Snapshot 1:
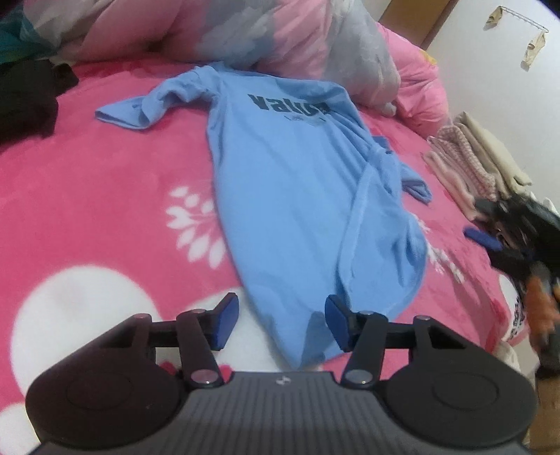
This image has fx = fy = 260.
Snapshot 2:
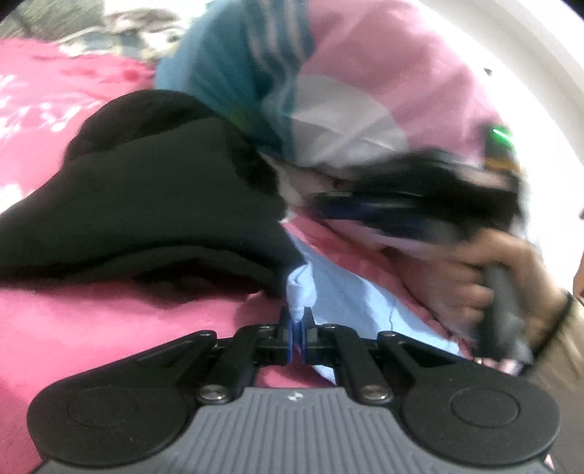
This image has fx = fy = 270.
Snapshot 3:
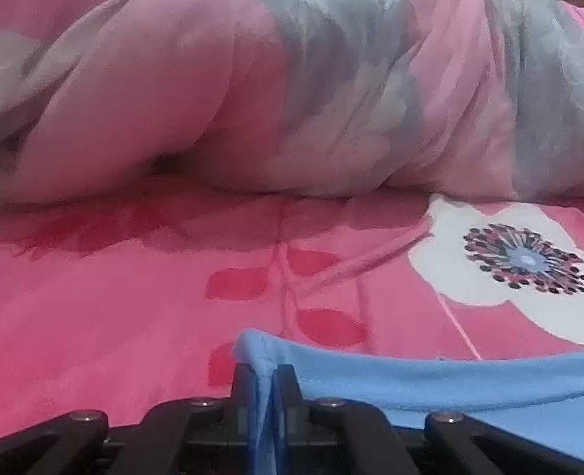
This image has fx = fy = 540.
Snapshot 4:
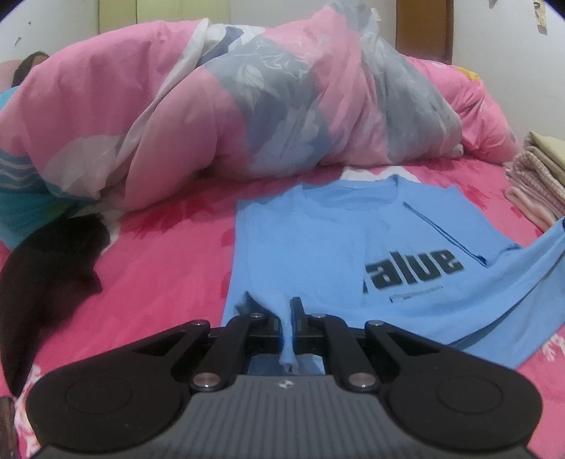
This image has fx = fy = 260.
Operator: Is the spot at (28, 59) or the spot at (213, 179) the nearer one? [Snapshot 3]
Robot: The spot at (28, 59) is closer to the camera.
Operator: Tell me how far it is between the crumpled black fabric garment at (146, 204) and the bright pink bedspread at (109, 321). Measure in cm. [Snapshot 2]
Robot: Approximately 5.7 centimeters.
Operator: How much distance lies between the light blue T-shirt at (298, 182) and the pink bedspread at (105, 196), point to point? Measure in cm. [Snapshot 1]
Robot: They're about 18.7 centimeters apart.
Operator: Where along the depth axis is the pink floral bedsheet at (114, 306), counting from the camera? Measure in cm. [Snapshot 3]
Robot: The pink floral bedsheet at (114, 306) sits about 32.0 centimeters away.
